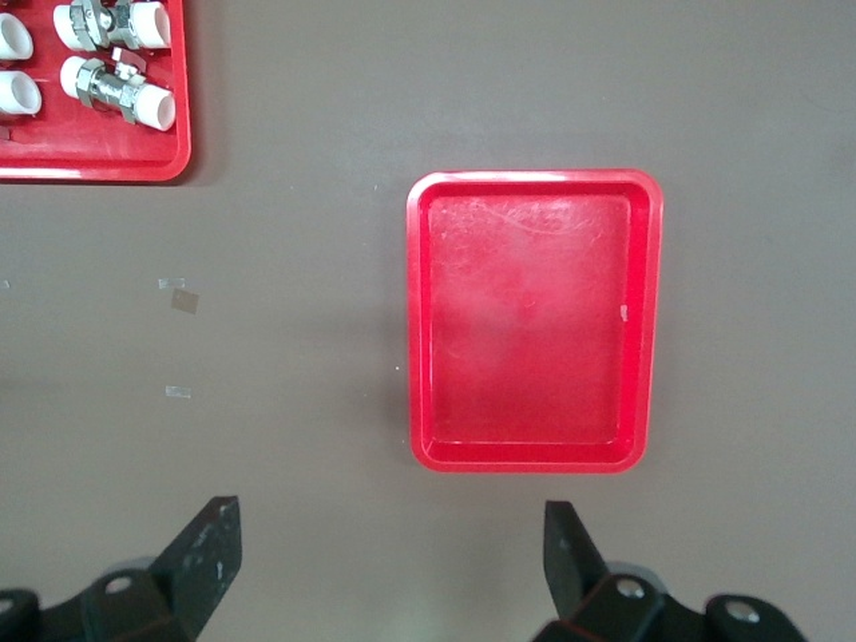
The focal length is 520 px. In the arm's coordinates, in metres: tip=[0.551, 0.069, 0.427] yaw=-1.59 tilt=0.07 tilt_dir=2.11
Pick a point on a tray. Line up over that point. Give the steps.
Tray: pixel (532, 266)
Spot straight below the gripper: (439, 318)
Gap right in the image ≈ 0.103 m
Gap up in the image ≈ 0.057 m
Image right, in the arm's axes = (cos(yaw), sin(yaw)) = (cos(-1.59), sin(-1.59)) = (-0.019, -1.000)
Image up, in the arm's axes = (-sin(yaw), cos(yaw)) = (1.000, -0.019)
Move = gap right · image right + gap up · image up = 0.103 · (-0.019, -1.000) + 0.057 · (1.000, -0.019) = (0.055, -0.104) m
New position = tip + move = (0.551, 0.069) + (0.055, -0.104) = (0.606, -0.035) m
Length of the move = √(0.055² + (-0.104)²) = 0.118 m
Lined up before the move (within 0.02 m)? 0.118 ≥ 0.02, so no
